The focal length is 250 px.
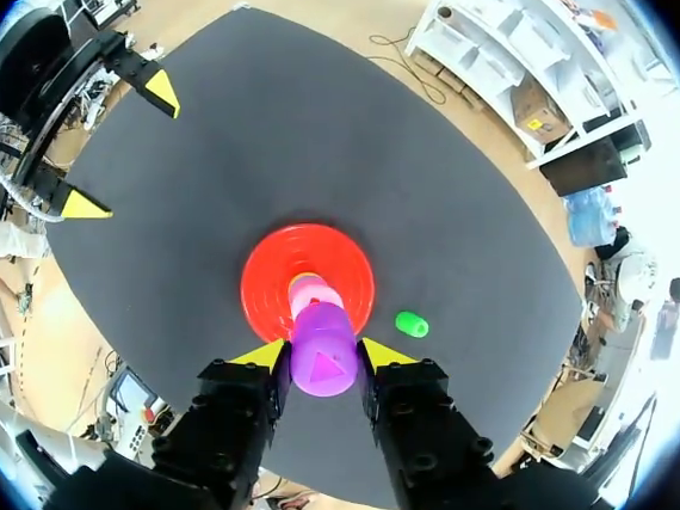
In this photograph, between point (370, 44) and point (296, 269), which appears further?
point (370, 44)

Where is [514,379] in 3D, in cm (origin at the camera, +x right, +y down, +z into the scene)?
(36.6, 26.0, 38.6)

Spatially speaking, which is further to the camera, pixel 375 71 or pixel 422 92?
pixel 422 92

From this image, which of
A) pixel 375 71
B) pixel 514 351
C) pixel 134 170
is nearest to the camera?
pixel 134 170

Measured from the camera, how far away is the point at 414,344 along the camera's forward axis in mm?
348

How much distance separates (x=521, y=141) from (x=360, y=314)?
5.833ft

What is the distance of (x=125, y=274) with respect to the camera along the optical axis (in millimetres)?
281

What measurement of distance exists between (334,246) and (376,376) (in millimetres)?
237

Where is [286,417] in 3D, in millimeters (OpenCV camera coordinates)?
(-77, 242, 314)

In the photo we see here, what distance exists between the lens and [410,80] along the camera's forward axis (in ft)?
3.876

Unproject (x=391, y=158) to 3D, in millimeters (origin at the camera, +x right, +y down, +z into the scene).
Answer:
(78, -145, 355)

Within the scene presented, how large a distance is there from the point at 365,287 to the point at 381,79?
13.89 inches

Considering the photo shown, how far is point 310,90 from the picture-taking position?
340 mm

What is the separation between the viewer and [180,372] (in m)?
0.290

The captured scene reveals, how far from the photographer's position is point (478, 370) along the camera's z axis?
36.8 centimetres

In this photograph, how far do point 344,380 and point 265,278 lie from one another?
8.92 inches

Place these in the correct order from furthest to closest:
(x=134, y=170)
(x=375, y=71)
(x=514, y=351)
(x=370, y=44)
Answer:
1. (x=370, y=44)
2. (x=514, y=351)
3. (x=375, y=71)
4. (x=134, y=170)

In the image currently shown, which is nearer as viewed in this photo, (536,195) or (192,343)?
(192,343)

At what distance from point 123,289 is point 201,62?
0.417 m

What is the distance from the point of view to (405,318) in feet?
1.073

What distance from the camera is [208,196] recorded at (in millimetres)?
310

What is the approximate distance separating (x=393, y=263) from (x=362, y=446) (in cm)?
30.8

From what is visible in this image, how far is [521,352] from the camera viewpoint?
0.389m
